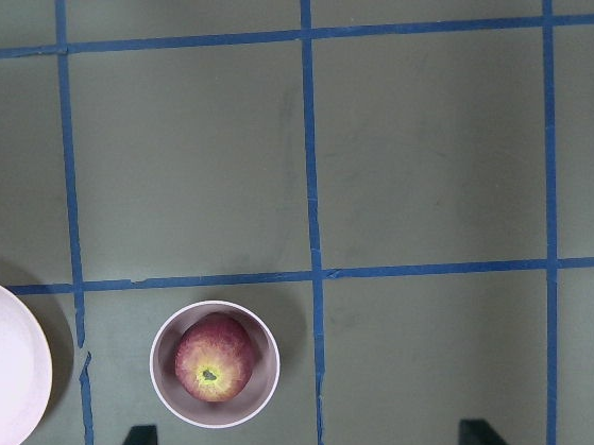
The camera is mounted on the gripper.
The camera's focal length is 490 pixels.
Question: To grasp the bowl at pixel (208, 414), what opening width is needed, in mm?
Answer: 120 millimeters

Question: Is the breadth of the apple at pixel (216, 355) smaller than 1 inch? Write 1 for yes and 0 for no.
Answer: 0

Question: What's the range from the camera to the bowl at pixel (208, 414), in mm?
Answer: 471 millimeters

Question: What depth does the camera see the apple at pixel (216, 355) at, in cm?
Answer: 43.7 centimeters

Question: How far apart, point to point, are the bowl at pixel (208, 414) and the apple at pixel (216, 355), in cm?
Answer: 7.3 centimeters

